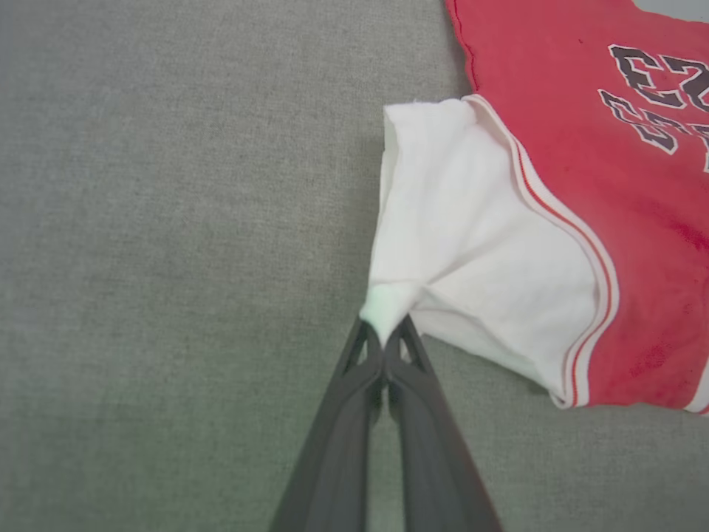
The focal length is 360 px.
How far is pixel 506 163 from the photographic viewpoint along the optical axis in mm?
160

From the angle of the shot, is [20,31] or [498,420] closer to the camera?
[498,420]

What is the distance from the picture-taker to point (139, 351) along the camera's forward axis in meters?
0.148

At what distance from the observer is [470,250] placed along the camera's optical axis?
0.142 meters

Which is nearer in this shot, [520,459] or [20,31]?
[520,459]

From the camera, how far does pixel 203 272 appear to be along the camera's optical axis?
156 mm

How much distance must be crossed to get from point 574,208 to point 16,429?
24.9cm

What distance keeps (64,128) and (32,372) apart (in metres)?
0.113

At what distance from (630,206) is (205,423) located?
0.223 m

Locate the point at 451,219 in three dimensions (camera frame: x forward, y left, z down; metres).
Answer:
(0.144, -0.039, -0.019)

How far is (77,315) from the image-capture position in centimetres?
15.1

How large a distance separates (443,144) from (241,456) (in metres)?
0.148

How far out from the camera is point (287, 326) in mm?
153

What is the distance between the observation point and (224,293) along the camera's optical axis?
154 mm

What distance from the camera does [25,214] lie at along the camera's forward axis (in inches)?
6.47

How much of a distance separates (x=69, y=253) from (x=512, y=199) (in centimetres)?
19.0

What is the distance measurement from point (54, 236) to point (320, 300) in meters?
0.116

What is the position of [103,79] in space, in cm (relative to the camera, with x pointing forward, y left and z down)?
(19.1, 13.0, -9.7)

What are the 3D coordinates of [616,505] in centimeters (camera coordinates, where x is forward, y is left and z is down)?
(14.1, -11.0, 10.1)

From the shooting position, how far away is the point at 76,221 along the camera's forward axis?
0.536 feet

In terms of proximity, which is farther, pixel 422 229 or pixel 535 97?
pixel 535 97
